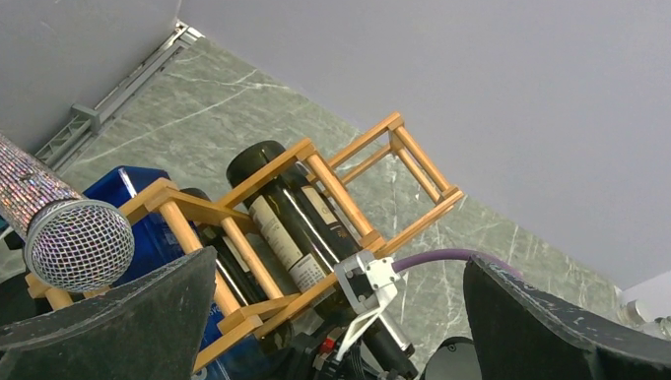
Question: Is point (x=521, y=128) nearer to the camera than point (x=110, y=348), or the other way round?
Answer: Point (x=110, y=348)

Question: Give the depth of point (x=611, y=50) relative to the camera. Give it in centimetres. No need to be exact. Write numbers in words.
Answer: Sixty-six centimetres

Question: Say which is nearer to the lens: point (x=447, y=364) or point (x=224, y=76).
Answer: Point (x=447, y=364)

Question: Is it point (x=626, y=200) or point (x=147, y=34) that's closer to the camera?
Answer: Point (x=147, y=34)

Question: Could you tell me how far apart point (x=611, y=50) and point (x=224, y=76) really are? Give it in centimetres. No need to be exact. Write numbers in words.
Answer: Sixty-five centimetres

